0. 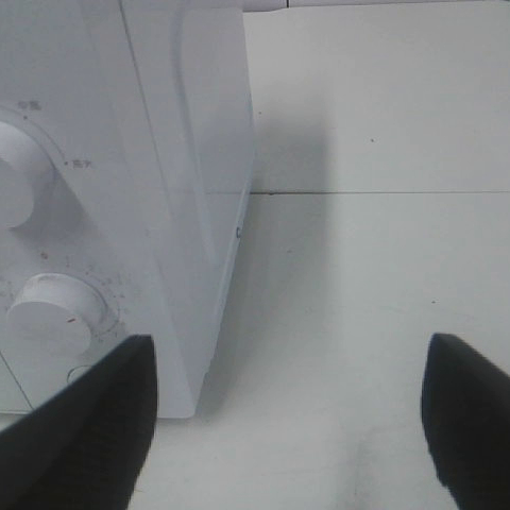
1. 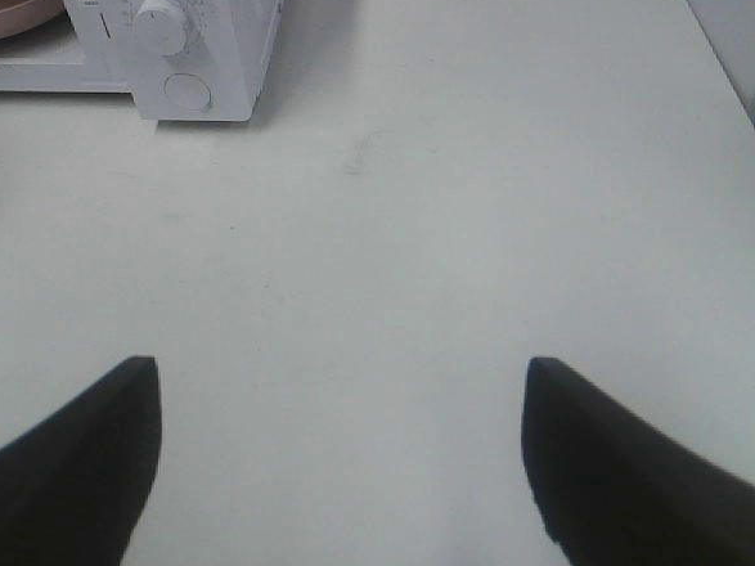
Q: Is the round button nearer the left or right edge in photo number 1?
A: left
